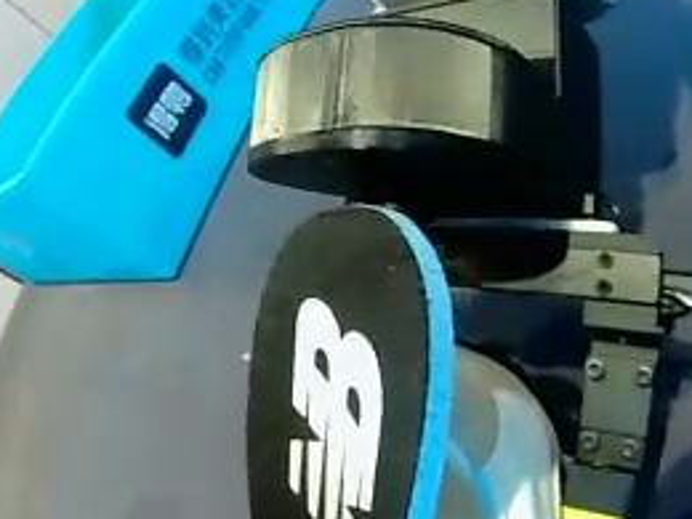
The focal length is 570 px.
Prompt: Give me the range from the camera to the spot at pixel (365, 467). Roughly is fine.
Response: 10 centimetres

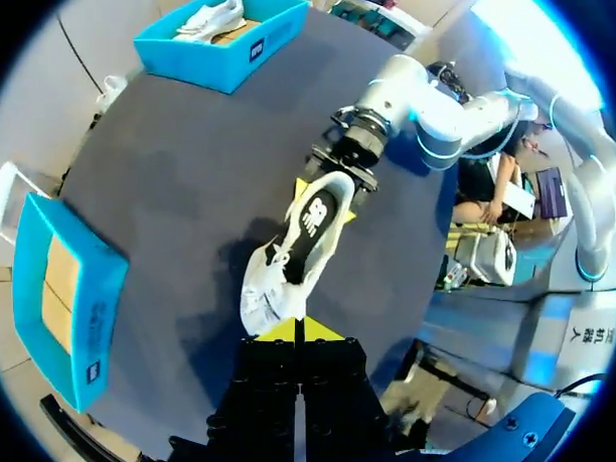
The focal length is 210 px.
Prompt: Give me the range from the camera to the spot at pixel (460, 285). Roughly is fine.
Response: 96 centimetres

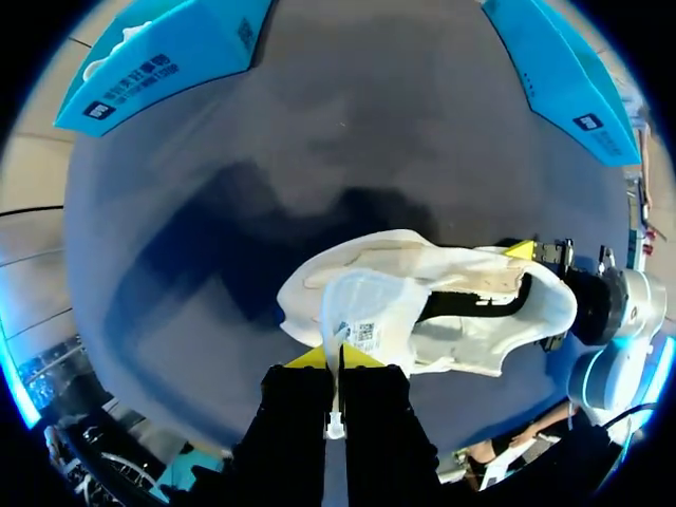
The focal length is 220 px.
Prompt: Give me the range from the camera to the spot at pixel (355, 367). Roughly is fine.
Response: 9 centimetres

